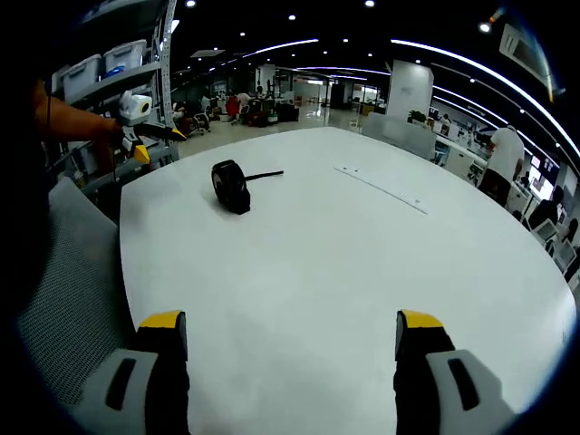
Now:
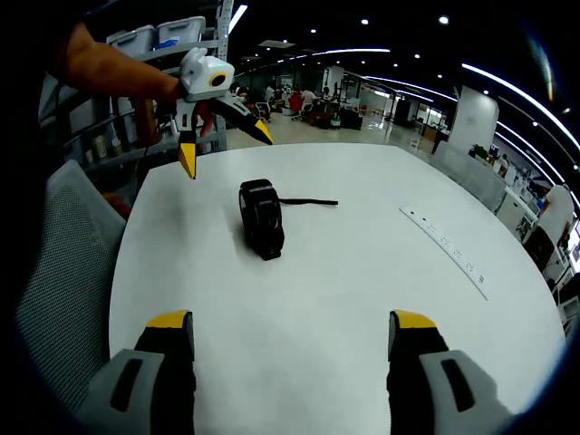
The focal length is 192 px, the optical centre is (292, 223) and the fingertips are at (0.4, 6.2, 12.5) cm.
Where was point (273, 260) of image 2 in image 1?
[245, 214]
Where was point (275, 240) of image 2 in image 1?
[244, 199]
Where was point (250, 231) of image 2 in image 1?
[225, 198]
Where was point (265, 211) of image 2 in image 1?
[234, 178]
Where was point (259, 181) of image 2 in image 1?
[226, 161]
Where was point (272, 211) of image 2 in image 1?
[238, 177]
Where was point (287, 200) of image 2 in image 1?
[245, 178]
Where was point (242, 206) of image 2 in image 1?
[216, 181]
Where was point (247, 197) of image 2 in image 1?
[220, 172]
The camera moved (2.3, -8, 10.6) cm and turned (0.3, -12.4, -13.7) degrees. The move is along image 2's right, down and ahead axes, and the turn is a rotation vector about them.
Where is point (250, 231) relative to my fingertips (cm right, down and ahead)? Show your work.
In image 1: (225, 198)
Lens distortion: too large to triangulate
Depth by eye ≈ 26.4 cm
Right of the camera = (x − centre x) × depth / focal length = (250 − 292) × 26.4 / 192 = -5.8 cm
Down from the camera = (y − centre y) × depth / focal length = (231 − 223) × 26.4 / 192 = 1.1 cm
Offset = (right, down, depth) − fingertips = (-5.8, 1.1, 26.4) − (0.4, 6.2, 12.5) = (-6.2, -5.1, 13.9) cm
Would closing now pinch that exact spot? no
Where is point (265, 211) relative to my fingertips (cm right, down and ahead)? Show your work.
In image 1: (234, 178)
Lens distortion: too large to triangulate
Depth by eye ≈ 23.6 cm
Right of the camera = (x − centre x) × depth / focal length = (265 − 292) × 23.6 / 192 = -3.3 cm
Down from the camera = (y − centre y) × depth / focal length = (211 − 223) × 23.6 / 192 = -1.5 cm
Offset = (right, down, depth) − fingertips = (-3.3, -1.5, 23.6) − (0.4, 6.2, 12.5) = (-3.7, -7.7, 11.1) cm
Would closing now pinch that exact spot? no
